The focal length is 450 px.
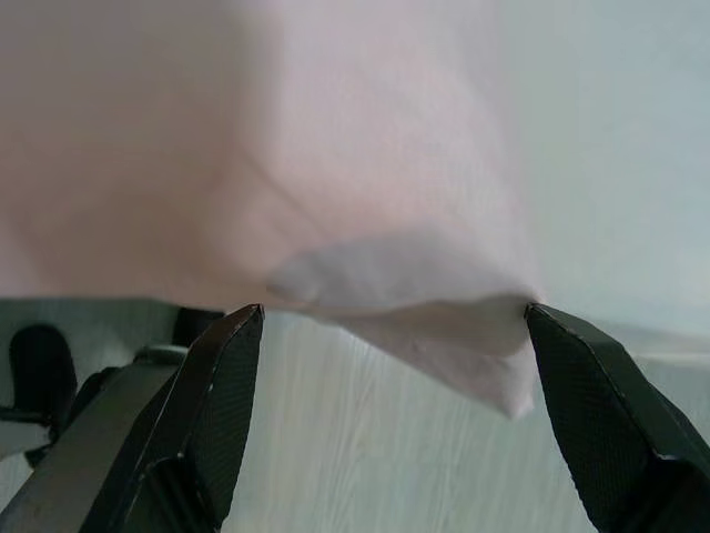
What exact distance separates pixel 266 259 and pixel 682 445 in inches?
3.13

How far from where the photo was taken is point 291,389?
0.633 metres

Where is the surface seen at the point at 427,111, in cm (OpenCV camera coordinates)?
(1.5, -3.1, 9.4)

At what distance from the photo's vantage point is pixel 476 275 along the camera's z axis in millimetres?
103

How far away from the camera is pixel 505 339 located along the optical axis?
10.7cm

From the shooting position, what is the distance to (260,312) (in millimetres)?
109

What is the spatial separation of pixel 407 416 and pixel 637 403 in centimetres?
57.3

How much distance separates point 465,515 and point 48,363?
0.604 metres

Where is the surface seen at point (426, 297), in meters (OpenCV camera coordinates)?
(0.016, 0.008, 0.102)

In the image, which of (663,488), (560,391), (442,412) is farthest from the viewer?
(442,412)

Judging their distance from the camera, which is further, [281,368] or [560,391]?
[281,368]

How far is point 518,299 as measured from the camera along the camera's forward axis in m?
0.103

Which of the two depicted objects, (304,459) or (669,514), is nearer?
(669,514)

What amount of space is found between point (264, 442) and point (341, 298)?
592mm

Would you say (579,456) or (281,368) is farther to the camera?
(281,368)

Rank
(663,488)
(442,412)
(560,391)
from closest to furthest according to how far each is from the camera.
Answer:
(663,488) → (560,391) → (442,412)

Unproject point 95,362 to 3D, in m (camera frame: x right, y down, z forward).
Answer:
(-0.349, 0.136, 0.602)

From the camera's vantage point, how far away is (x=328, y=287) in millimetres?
99

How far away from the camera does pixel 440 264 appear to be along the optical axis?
99 mm

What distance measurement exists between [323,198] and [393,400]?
55.6cm

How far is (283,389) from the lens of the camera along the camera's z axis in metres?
0.632

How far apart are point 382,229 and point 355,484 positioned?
2.106 ft

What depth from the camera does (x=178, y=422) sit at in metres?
0.070
